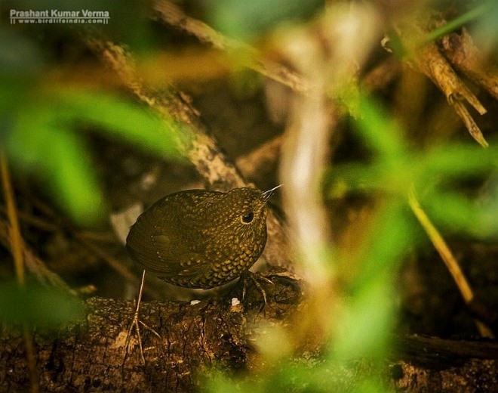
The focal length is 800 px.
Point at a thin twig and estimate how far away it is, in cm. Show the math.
Position in the image: (446, 258)
Edge pixels: (410, 192), (491, 337)
Size in the image = sqrt((491 - 410)**2 + (337 - 192)**2) = 166 px
Physical size ~ 9.2 cm
Distance from the camera = focal length * physical size / size in the image = 800 * 9.2 / 166 = 44.3 cm
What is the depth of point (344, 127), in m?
0.434
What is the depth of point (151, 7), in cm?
42.7
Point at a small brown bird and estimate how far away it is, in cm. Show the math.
Position in the image: (200, 237)
Edge pixels: (135, 260), (280, 186)
Size in the image = sqrt((280 - 135)**2 + (260 - 186)**2) = 163 px
Physical size ~ 8.0 cm
Distance from the camera = focal length * physical size / size in the image = 800 * 8.0 / 163 = 39.3 cm
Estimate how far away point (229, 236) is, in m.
0.389
